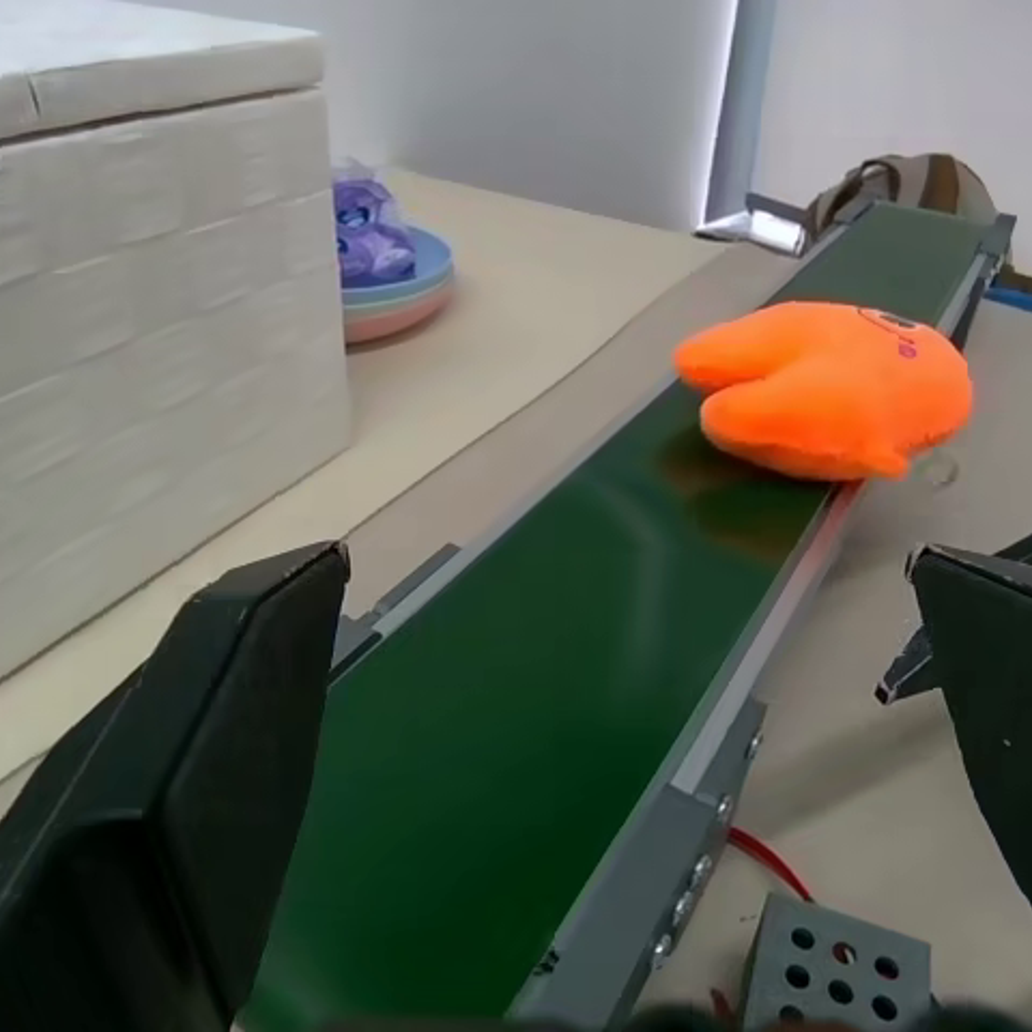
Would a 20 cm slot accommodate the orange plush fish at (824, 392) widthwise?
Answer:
yes
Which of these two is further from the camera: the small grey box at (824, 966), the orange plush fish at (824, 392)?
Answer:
the orange plush fish
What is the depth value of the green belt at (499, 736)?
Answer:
20.2 cm
